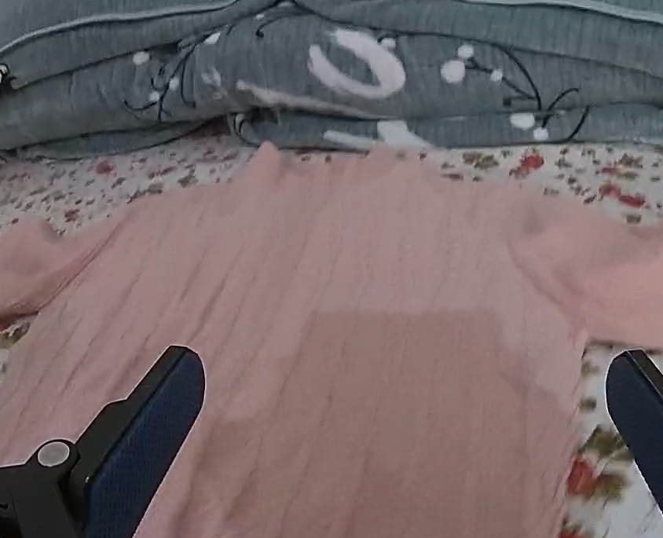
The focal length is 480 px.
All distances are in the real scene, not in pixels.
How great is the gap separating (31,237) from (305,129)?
303 mm

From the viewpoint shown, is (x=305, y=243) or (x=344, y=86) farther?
(x=344, y=86)

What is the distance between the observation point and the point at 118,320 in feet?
0.997

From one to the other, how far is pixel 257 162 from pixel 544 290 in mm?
282

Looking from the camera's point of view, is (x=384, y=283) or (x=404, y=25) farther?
(x=404, y=25)

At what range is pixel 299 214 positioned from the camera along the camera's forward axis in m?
0.384

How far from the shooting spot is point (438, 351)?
23.5cm

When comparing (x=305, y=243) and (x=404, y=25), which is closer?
(x=305, y=243)

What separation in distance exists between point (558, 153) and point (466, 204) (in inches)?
4.69

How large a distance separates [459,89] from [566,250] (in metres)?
0.207

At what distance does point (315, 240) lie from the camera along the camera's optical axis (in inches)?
13.76

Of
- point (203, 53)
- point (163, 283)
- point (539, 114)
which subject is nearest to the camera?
point (163, 283)

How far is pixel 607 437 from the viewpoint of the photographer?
18.0 centimetres

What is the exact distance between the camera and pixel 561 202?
1.113 ft

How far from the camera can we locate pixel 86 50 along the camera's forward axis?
1.628ft

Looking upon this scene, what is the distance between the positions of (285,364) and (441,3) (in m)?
0.360

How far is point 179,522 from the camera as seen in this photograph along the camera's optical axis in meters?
0.181

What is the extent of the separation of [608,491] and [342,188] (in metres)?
0.303

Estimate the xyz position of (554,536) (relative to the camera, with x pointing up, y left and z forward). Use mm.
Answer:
(-103, -78, 148)

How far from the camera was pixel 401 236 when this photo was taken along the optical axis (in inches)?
13.11

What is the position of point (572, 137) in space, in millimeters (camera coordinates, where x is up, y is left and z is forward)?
(120, -221, 396)

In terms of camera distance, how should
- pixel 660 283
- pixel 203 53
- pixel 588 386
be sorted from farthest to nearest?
pixel 203 53
pixel 660 283
pixel 588 386

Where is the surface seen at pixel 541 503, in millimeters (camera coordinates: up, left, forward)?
(-94, -77, 160)
